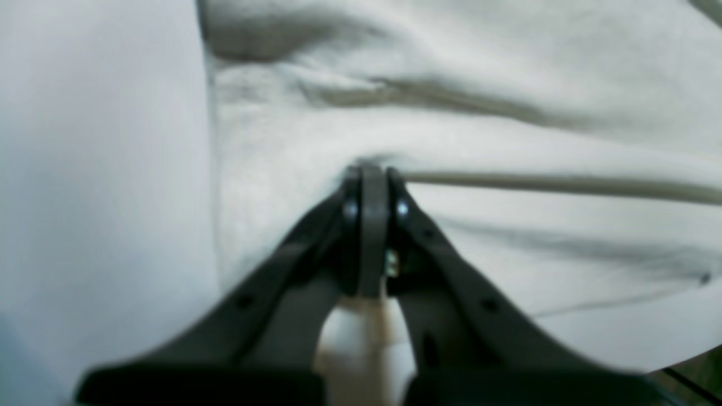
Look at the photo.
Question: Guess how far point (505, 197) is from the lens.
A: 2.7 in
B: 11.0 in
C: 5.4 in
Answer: C

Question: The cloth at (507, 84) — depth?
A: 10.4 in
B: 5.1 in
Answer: B

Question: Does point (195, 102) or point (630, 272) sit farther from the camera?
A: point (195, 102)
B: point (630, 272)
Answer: B

